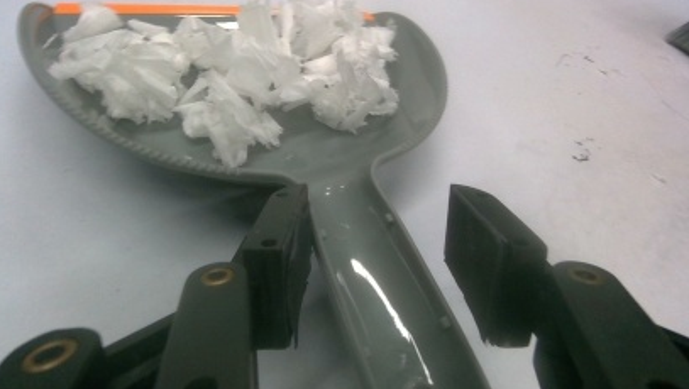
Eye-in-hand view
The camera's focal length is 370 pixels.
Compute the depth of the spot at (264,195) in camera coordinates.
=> 14.0 centimeters
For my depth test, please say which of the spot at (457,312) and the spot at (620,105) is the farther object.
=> the spot at (620,105)
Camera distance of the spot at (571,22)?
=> 32.9 centimeters
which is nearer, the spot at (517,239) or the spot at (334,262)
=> the spot at (517,239)
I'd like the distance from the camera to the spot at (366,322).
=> 8.9 centimeters
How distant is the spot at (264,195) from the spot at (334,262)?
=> 5.3 centimeters
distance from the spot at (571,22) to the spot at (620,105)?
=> 11.3 centimeters
